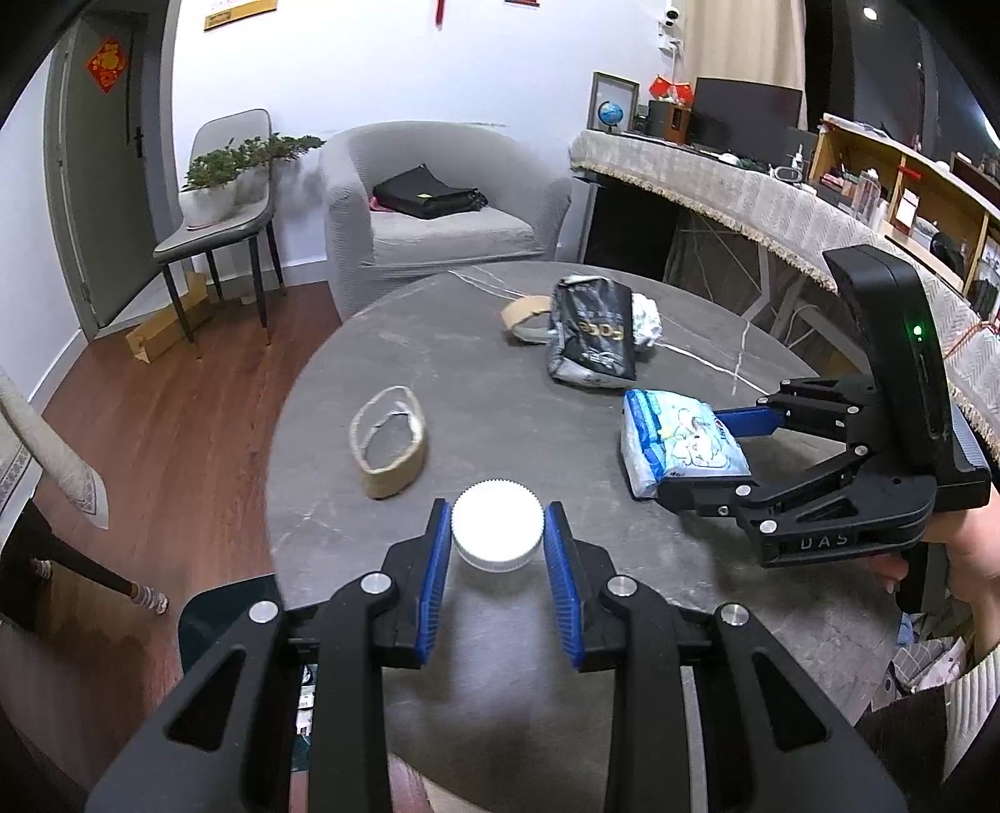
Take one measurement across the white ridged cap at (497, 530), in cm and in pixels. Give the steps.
Actual span: about 3.2 cm
Edge pixels: (497, 479), (497, 573)
Span in the image = 573 - 479 = 94 px
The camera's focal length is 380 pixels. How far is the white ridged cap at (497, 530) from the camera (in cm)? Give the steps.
Depth = focal length * actual span / span in the image = 380 * 3.2 / 94 = 12.9 cm
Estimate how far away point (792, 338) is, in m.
0.930
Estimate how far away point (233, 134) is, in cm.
86.5
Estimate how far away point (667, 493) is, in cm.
17.5
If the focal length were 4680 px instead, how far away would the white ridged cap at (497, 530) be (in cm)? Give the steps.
Depth = focal length * actual span / span in the image = 4680 * 3.2 / 94 = 159.3 cm
